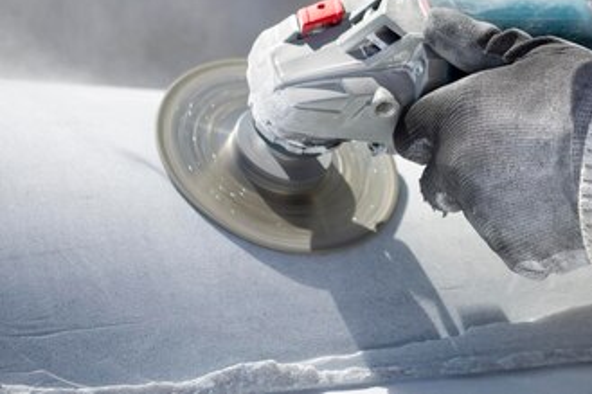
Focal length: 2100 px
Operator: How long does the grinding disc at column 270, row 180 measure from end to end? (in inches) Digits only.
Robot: 4.8
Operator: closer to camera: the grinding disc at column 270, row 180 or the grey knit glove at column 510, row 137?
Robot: grey knit glove
